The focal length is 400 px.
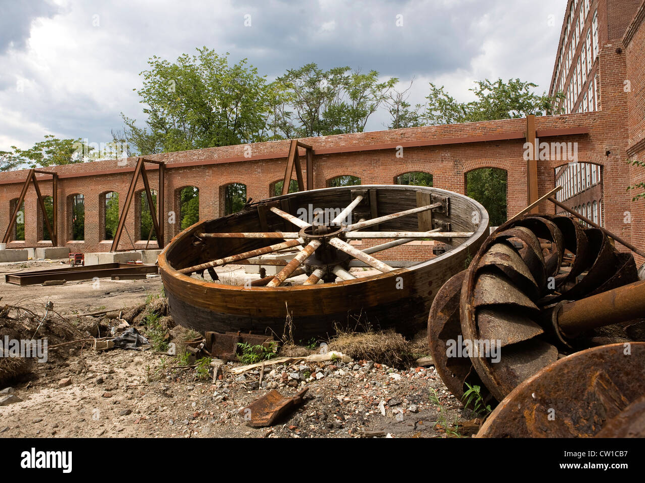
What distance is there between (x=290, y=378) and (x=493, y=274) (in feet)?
6.85

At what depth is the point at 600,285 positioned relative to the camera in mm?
2687

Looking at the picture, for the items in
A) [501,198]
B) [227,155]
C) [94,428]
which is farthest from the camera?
[501,198]

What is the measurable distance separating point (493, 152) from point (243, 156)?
10048 mm

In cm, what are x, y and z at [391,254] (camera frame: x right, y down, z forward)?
(261, 49, 1499)

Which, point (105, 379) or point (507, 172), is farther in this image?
point (507, 172)

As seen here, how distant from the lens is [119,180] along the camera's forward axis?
68.5 ft

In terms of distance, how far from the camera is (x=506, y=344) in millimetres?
1936

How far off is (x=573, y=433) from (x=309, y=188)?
14.7m

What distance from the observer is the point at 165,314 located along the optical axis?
233 inches

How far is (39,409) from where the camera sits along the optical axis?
313 centimetres

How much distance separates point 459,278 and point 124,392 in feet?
9.82

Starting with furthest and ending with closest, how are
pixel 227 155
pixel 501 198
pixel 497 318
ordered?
pixel 501 198, pixel 227 155, pixel 497 318

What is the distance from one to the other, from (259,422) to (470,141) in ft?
43.2

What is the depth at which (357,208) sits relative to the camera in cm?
795

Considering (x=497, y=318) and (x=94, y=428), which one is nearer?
(x=497, y=318)

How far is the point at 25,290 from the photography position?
898 centimetres

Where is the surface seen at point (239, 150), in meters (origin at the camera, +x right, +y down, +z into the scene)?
(-3.66, -4.03, 17.50)

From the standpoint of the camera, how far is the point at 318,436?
2545 mm

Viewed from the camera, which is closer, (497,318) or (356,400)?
(497,318)

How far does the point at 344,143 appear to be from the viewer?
50.8ft

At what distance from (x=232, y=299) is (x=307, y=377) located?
45.8 inches

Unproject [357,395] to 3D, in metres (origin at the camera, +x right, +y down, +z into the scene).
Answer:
(0.28, 1.23, 3.16)
